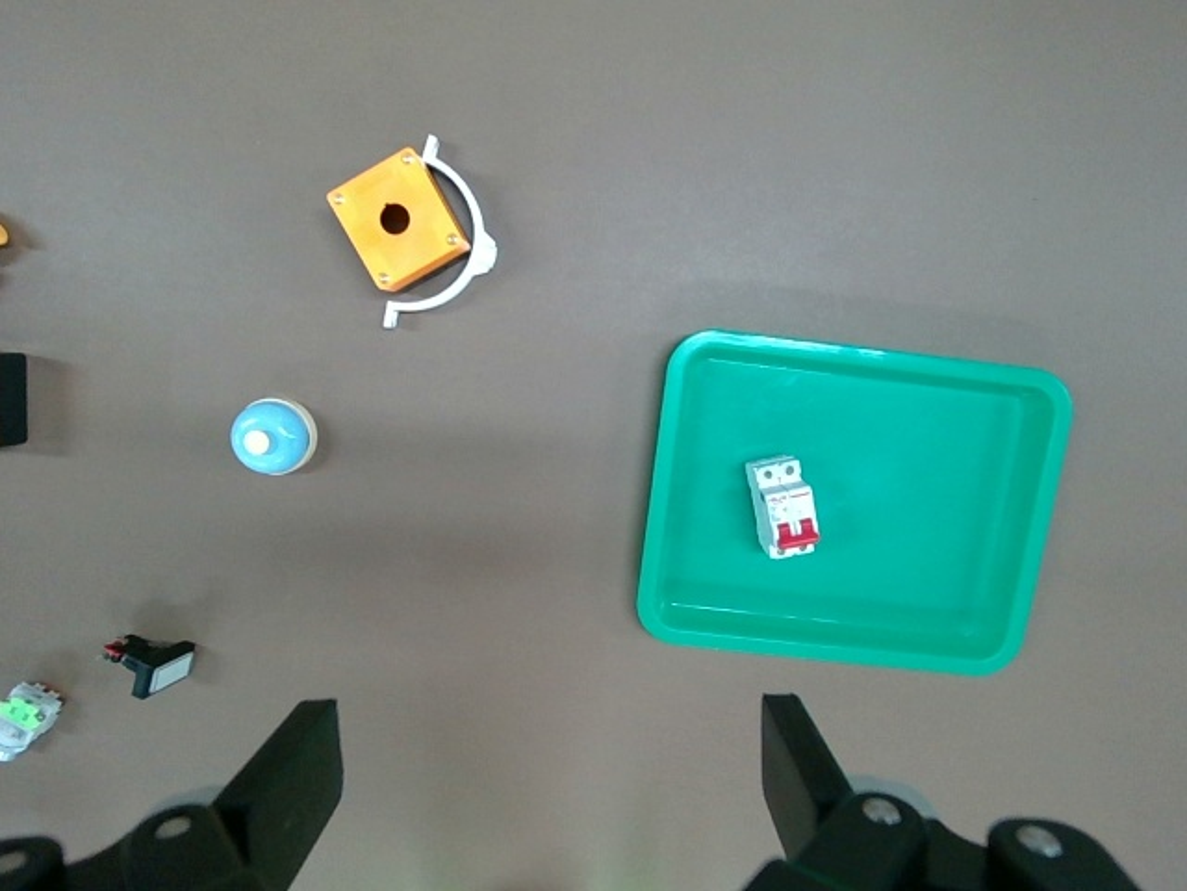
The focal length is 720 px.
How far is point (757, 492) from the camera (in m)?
0.570
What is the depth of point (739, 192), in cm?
57.2
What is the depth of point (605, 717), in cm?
64.4
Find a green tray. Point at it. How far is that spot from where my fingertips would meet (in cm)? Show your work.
Where the fingertips would meet: pixel (550, 709), depth ~ 16.4 cm
Green tray: pixel (930, 453), depth ~ 60.6 cm
Ahead = object depth - fingertip depth = 60.6 - 16.4 = 44.2 cm
Right of the fingertips ~ 29.3 cm
Down from the fingertips ~ -5.5 cm
Total distance = sqrt(ahead**2 + right**2 + down**2) = sqrt(44.2**2 + 29.3**2 + (-5.5)**2) = 53.3 cm
